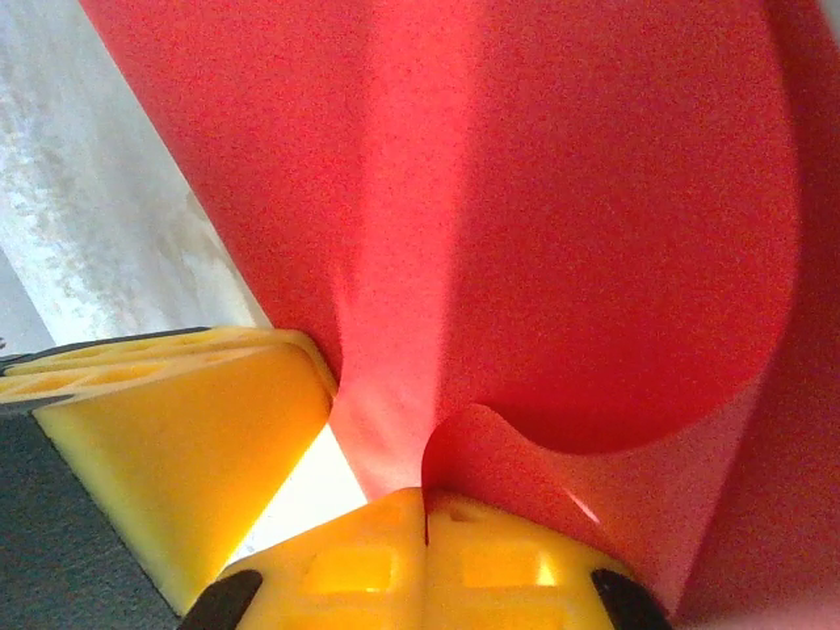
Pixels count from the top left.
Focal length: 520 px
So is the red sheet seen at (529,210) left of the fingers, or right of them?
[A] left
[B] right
[B] right
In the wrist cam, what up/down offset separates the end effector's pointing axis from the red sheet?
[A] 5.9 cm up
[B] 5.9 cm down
[A] 5.9 cm up
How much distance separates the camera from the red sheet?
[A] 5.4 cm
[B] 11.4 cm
[A] 5.4 cm
